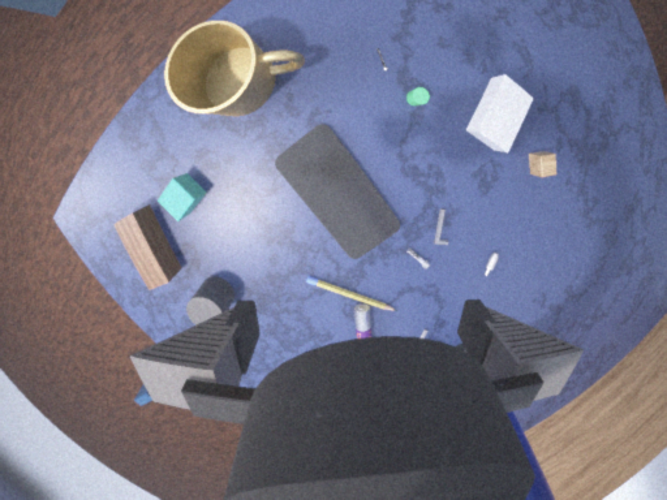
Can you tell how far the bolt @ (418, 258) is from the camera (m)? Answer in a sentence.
It's 0.356 m away.
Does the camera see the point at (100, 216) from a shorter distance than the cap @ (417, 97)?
no
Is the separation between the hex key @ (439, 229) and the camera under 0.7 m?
yes
